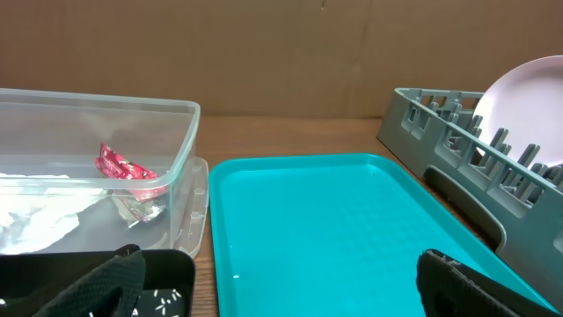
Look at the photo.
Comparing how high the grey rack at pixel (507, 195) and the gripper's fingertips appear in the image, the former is higher.
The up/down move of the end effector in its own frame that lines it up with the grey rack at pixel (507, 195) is 12 centimeters down.
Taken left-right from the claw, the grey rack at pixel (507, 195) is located 27 centimeters right.
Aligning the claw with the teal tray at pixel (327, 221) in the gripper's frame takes 6 centimeters right and 15 centimeters down.
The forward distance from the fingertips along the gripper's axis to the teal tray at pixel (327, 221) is 21 centimeters.
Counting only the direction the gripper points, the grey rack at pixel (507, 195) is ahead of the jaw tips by 22 centimeters.
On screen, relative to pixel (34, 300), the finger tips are higher.
